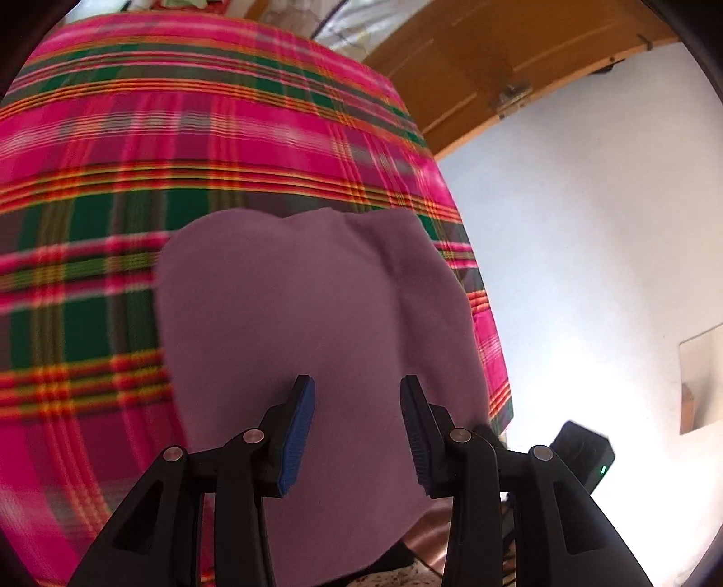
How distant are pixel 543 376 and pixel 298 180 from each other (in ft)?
4.083

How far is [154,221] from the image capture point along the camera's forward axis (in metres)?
0.144

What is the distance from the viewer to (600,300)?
2.599 feet

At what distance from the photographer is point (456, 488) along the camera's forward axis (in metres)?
0.065

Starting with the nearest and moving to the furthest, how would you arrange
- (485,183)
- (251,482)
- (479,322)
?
(251,482) < (479,322) < (485,183)

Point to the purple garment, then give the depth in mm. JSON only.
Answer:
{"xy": [307, 316], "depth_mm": 156}

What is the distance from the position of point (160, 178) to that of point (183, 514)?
21.0 centimetres

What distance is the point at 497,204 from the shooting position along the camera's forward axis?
105.7 cm

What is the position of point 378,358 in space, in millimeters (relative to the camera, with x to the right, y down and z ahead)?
(12, 31, 179)

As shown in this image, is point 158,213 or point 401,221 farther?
point 401,221

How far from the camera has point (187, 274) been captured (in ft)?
0.400

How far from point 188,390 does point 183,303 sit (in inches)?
1.73

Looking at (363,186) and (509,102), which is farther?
(509,102)

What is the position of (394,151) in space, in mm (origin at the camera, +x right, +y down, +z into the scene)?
(50, -233, 362)

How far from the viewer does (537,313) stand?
3.323 ft

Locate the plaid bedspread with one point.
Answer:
[136,149]

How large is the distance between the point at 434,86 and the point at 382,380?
1314 millimetres

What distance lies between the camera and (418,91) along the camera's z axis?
0.983 m

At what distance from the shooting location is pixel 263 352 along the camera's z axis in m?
0.137
